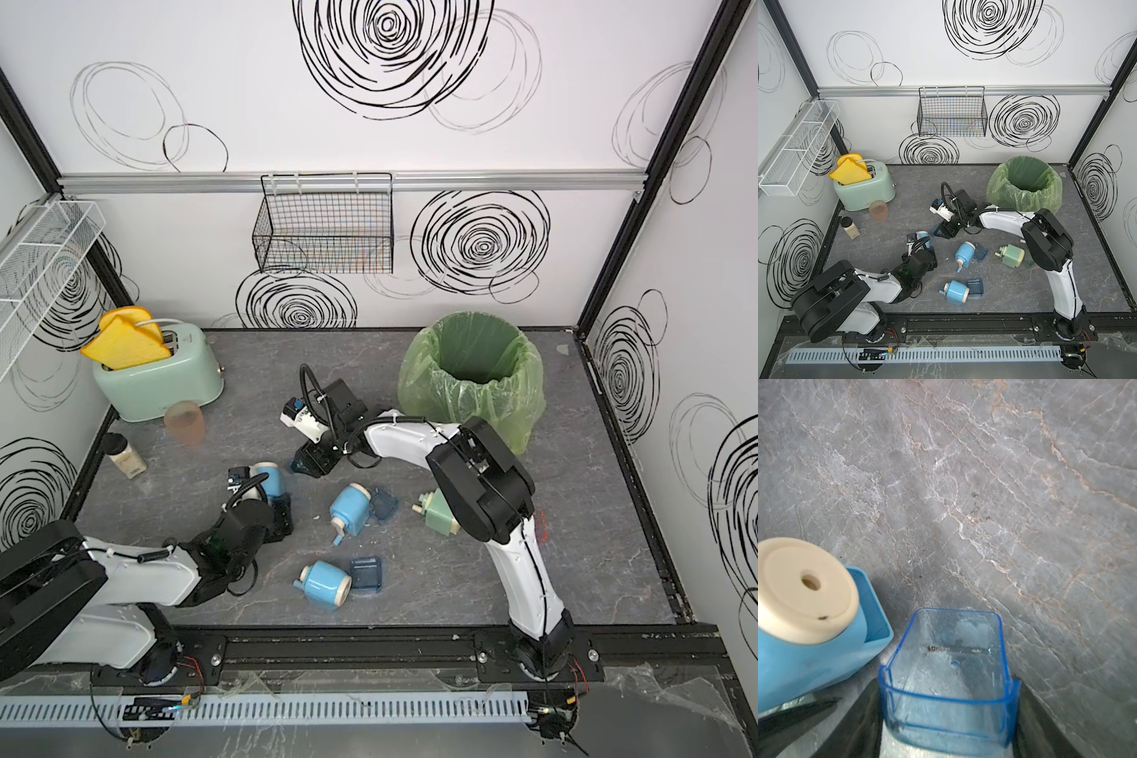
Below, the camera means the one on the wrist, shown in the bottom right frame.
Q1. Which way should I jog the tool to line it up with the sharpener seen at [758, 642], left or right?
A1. left

